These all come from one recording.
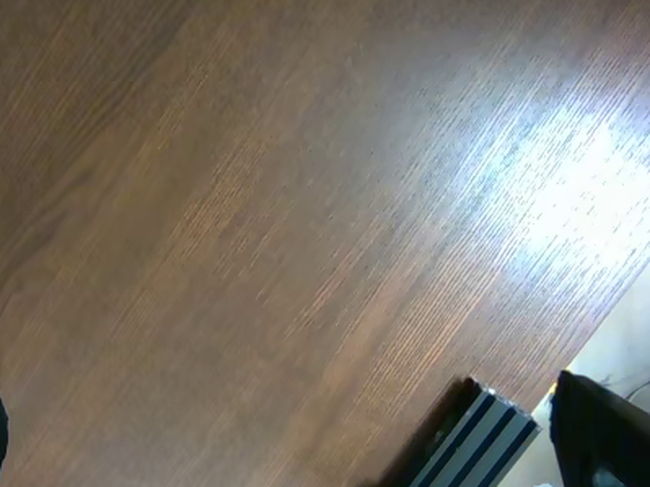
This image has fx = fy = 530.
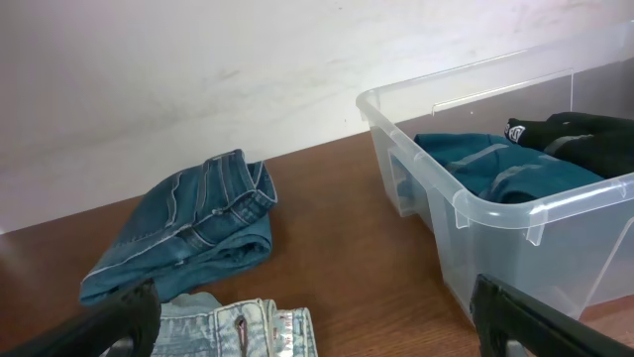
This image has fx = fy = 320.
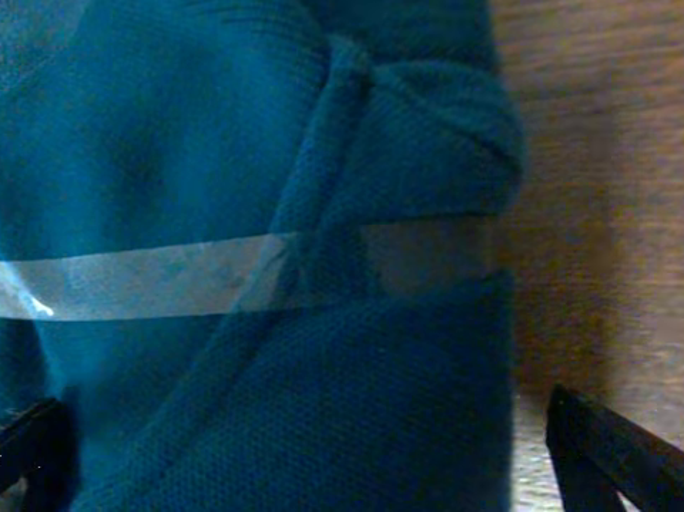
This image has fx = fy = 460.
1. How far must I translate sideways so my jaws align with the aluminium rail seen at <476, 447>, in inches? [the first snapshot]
About 6.6 inches right, I think.
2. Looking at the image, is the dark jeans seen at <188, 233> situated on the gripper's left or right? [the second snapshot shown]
I'd say left.
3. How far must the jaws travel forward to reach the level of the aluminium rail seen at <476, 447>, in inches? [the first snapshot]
8.8 inches more.
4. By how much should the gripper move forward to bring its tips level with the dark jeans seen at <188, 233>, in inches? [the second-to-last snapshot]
8.8 inches from the fingertips.
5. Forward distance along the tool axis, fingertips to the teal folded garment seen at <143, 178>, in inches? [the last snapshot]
0.7 inches ahead.
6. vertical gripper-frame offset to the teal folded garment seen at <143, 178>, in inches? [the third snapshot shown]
That's 1.8 inches up, gripper frame.
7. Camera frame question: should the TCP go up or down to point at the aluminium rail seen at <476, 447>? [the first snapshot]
Looks like down.
